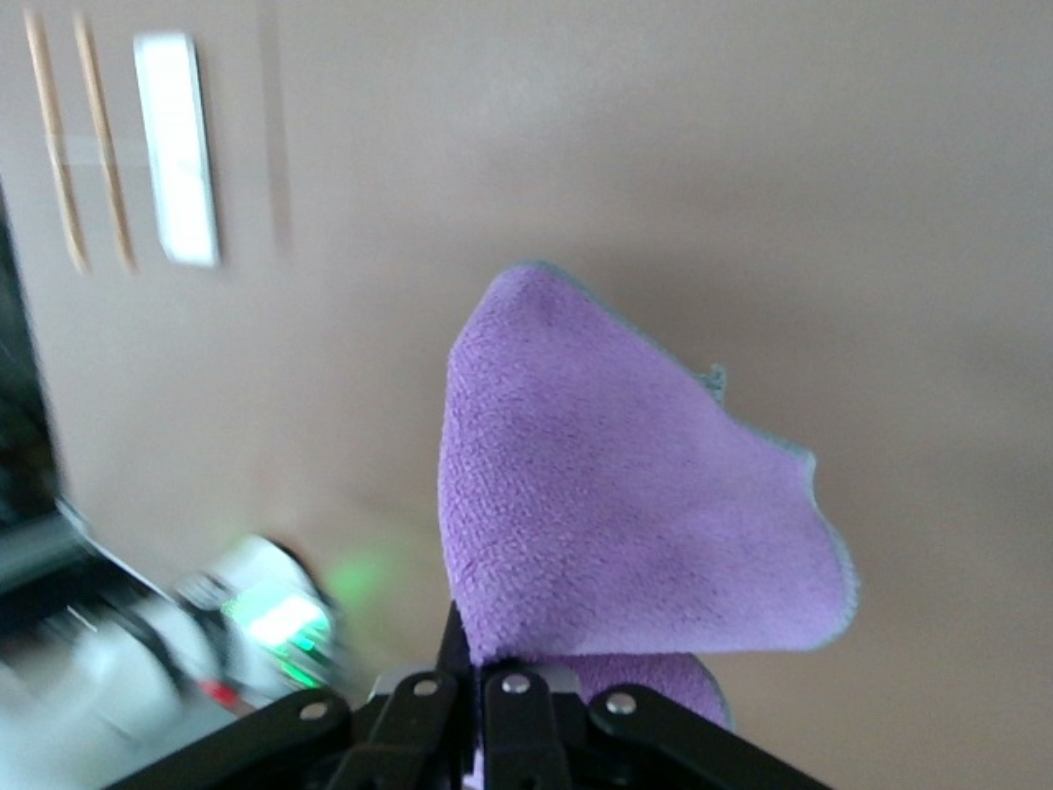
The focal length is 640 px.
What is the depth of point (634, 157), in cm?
46.6
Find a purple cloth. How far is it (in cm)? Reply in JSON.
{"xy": [619, 519], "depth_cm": 14.8}
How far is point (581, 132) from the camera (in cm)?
48.2
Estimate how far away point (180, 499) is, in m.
0.991
